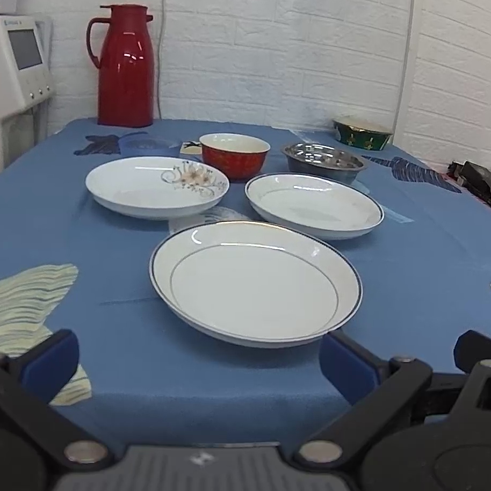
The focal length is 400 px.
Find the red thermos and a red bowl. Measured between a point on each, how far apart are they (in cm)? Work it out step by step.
Red thermos: at (124, 66), depth: about 84.6 cm
Red bowl: at (235, 155), depth: about 56.0 cm
Difference in the image plane: about 35.6 cm
Depth difference = 84.6 - 56.0 = 28.6 cm
Distance = sqrt(difference in the image plane^2 + depth difference^2) = sqrt(35.6^2 + 28.6^2) = 45.7 cm
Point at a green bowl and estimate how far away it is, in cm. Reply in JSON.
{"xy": [363, 134], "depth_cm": 89.2}
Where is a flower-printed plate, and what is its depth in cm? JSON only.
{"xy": [157, 186], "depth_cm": 54.9}
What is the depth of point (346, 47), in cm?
94.1
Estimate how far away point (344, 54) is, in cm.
94.9
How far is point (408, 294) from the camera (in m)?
0.363
